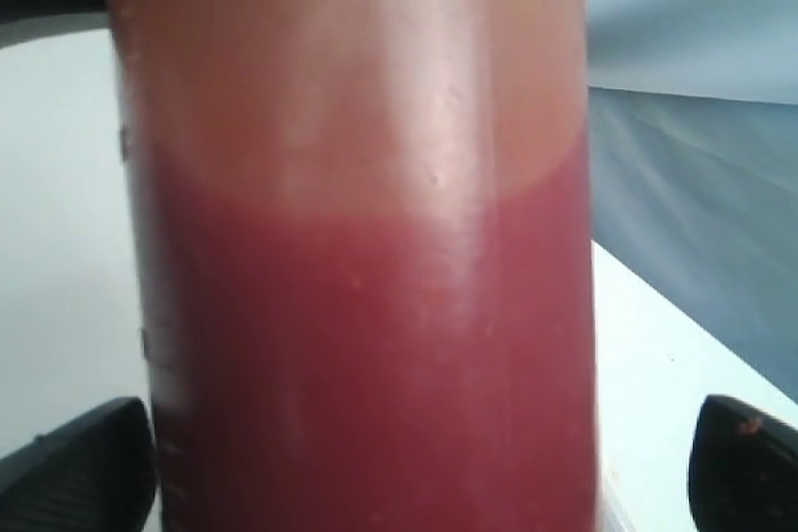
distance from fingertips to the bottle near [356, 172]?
6.8cm

